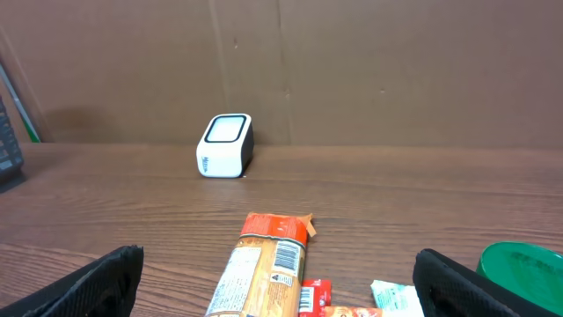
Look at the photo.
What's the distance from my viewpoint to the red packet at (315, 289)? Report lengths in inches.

11.5

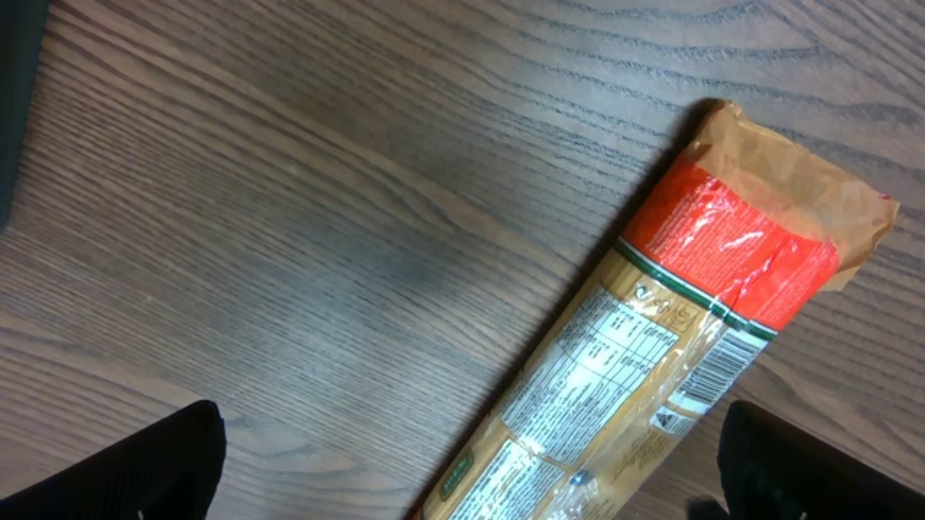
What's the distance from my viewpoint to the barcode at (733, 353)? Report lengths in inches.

7.9

